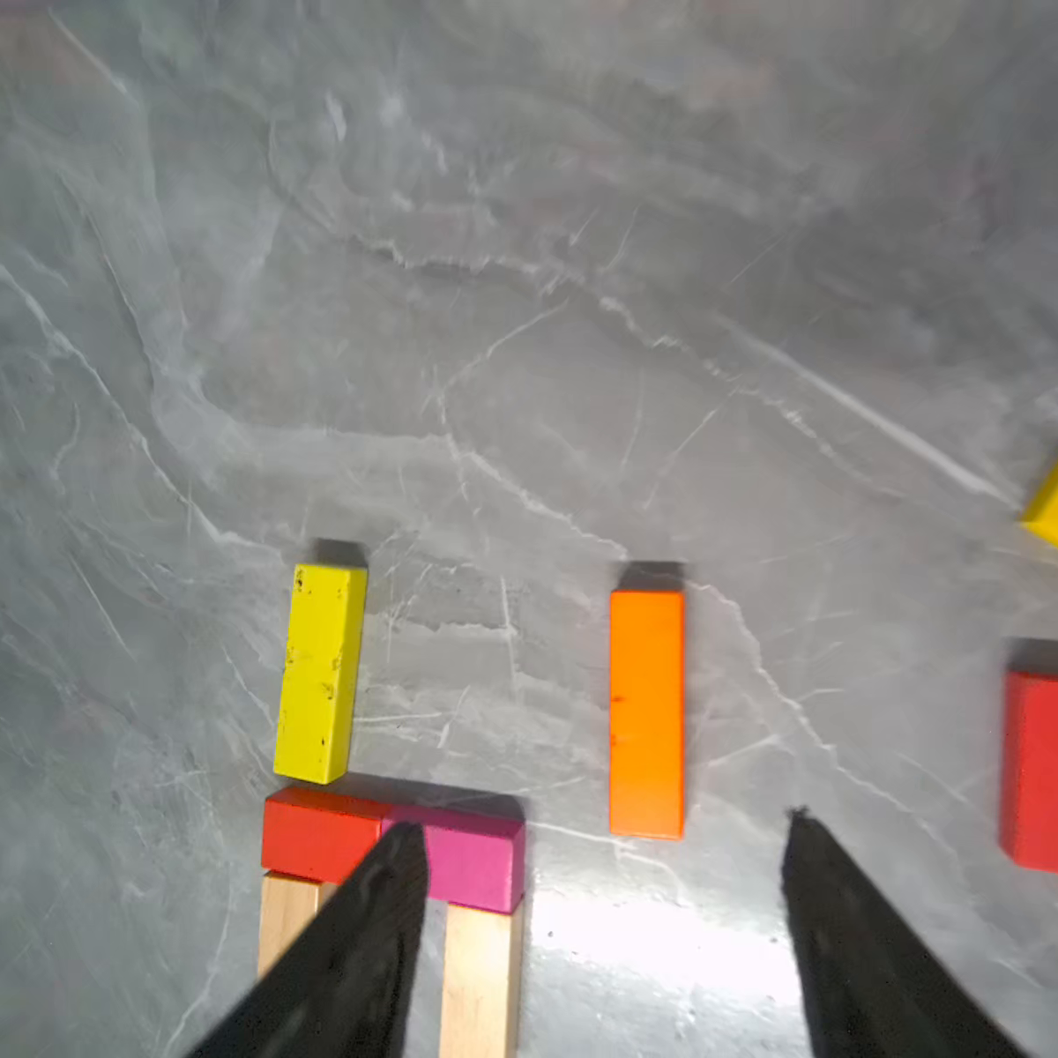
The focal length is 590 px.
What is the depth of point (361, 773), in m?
0.272
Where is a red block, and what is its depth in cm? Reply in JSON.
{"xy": [319, 835], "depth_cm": 25.8}
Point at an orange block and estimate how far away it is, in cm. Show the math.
Pixel: (645, 716)
Edge pixels: (610, 715), (683, 715)
Apparent size = 683 - 610 = 73 px
Real size ≈ 2.8 cm
Distance = focal length · real size / apparent size = 590 · 2.8 / 73 = 22.6 cm
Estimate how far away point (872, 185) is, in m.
0.238
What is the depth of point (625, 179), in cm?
26.0
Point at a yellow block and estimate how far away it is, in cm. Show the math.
Pixel: (319, 674)
Edge pixels: (284, 670), (355, 678)
Apparent size = √((355 - 284)² + (678 - 670)²) = 71 px
Real size ≈ 3.2 cm
Distance = focal length · real size / apparent size = 590 · 3.2 / 71 = 26.6 cm
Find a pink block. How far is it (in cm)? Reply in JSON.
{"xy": [470, 856], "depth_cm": 24.4}
